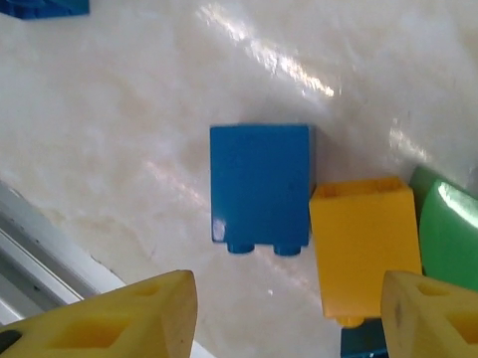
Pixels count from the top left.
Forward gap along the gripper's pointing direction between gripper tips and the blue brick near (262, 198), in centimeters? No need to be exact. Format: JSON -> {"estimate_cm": 4}
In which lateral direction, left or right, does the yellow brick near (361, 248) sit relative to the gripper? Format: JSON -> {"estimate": "right"}
